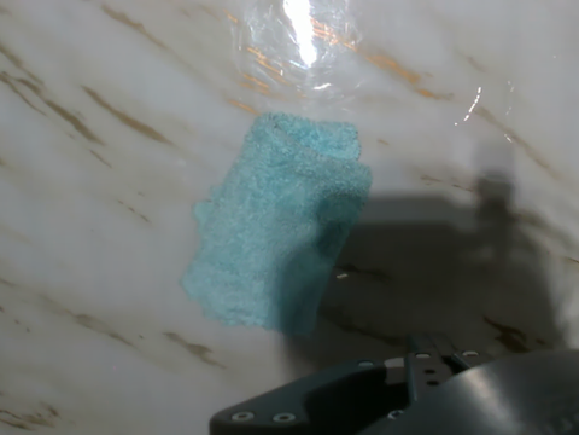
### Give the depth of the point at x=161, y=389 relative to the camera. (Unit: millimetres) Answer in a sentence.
The point at x=161, y=389 appears at a camera distance of 457 millimetres.

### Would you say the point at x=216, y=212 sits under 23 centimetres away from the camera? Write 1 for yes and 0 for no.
0

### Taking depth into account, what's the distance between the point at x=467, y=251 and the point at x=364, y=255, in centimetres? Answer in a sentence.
As the crow flies, the point at x=467, y=251 to the point at x=364, y=255 is 8.1 centimetres.

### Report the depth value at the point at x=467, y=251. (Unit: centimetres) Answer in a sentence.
From where the picture was taken, the point at x=467, y=251 is about 42.1 centimetres away.

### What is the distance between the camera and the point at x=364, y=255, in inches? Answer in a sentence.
The range from the camera to the point at x=364, y=255 is 16.7 inches.

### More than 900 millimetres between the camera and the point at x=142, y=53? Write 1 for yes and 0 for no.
0

